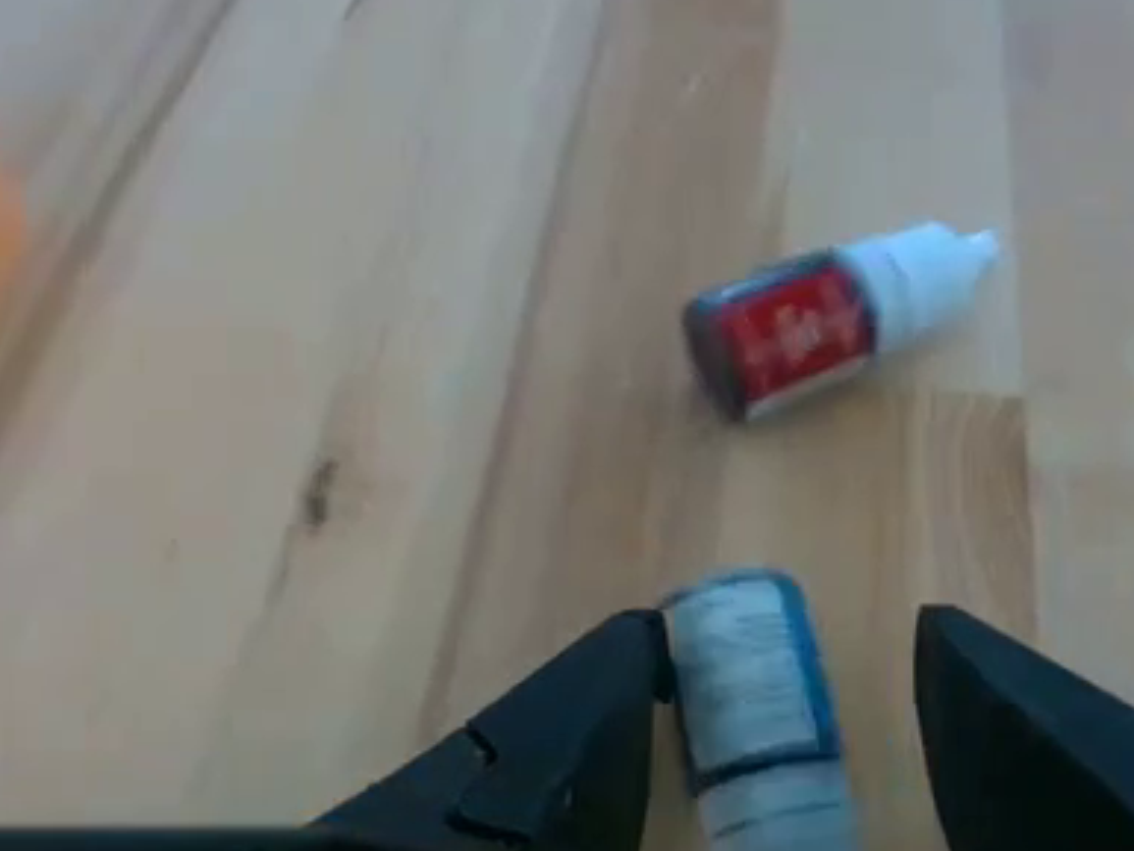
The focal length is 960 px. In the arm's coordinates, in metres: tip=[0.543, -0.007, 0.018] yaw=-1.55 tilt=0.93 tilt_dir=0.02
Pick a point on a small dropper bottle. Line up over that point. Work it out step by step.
Small dropper bottle: at (752, 722)
Going straight down, the gripper lands at: (792, 655)
Error right in the image ≈ -0.004 m
Error up in the image ≈ -0.009 m
Image right, in the arm's axes = (cos(yaw), sin(yaw)) = (cos(-1.55), sin(-1.55)) = (0.021, -1.000)
Image up, in the arm's axes = (-sin(yaw), cos(yaw)) = (1.000, 0.021)
Move = error right · image right + error up · image up = -0.004 · (0.021, -1.000) + (-0.009) · (1.000, 0.021) = (-0.009, 0.004) m
Goal = tip + move = (0.543, -0.007) + (-0.009, 0.004) = (0.534, -0.003) m
Length of the move = √((-0.009)² + 0.004²) = 0.010 m
Lined up already (within 0.02 m)? 0.010 < 0.02, so yes
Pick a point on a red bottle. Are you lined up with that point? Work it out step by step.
Red bottle: at (823, 316)
Going straight down, the gripper lands at: (792, 655)
Error right in the image ≈ 0.007 m
Error up in the image ≈ 0.049 m
Image right, in the arm's axes = (cos(yaw), sin(yaw)) = (cos(-1.55), sin(-1.55)) = (0.021, -1.000)
Image up, in the arm's axes = (-sin(yaw), cos(yaw)) = (1.000, 0.021)
Move = error right · image right + error up · image up = 0.007 · (0.021, -1.000) + 0.049 · (1.000, 0.021) = (0.049, -0.006) m
Goal = tip + move = (0.543, -0.007) + (0.049, -0.006) = (0.592, -0.013) m
Length of the move = √(0.049² + (-0.006)²) = 0.049 m
Lined up (within 0.02 m)? 0.049 ≥ 0.02, so no
